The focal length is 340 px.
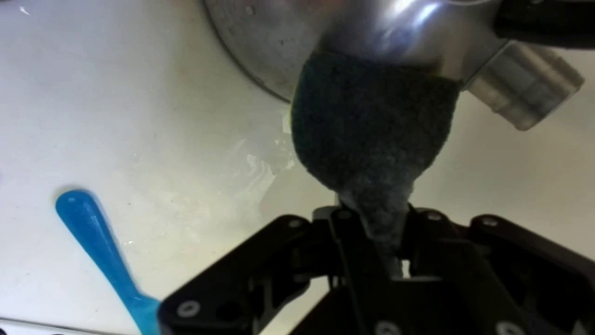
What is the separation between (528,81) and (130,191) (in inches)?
9.40

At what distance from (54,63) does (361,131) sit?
0.188m

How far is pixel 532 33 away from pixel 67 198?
10.41 inches

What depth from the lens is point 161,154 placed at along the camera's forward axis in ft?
0.769

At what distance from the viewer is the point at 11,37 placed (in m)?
0.190

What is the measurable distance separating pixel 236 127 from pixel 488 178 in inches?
9.44

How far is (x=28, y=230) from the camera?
0.724ft

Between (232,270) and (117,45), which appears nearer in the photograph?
(232,270)

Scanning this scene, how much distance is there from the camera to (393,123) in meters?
0.128

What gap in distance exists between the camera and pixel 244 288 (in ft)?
0.297

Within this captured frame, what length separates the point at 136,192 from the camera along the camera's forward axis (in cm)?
23.6

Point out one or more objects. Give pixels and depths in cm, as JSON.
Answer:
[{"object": "dark grey-green sponge", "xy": [372, 121], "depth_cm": 12.9}, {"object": "black handle", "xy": [544, 20], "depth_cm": 12.4}, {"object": "blue-handled utensil", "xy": [92, 237], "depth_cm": 23.3}]

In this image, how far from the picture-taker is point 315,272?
123mm

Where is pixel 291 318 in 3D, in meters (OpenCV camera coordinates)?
(-0.003, 0.051, 0.116)

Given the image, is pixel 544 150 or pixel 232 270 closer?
pixel 232 270

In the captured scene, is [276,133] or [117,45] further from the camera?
[276,133]

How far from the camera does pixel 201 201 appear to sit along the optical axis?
0.830 feet

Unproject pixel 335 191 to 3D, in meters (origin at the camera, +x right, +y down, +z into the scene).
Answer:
(0.014, 0.009, 0.135)
